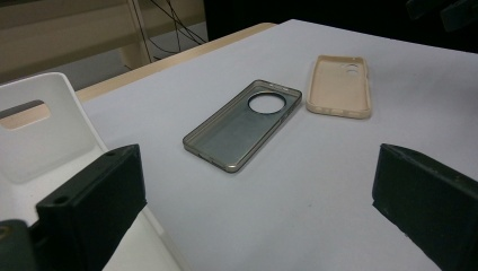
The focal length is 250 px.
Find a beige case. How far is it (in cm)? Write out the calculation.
Location: (339, 86)
Edges: (310, 82), (368, 89)
Size in the image = √((368 - 310)² + (89 - 82)²) = 58 px
Real size ≈ 8.6 cm
Distance from the camera = focal length · real size / size in the image = 250 · 8.6 / 58 = 37.1 cm
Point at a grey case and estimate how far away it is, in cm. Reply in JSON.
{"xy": [242, 123], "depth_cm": 32.0}
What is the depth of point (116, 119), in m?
0.344
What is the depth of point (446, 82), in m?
0.366
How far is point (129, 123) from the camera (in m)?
0.334
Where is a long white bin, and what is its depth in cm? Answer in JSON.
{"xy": [38, 130], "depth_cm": 25.3}
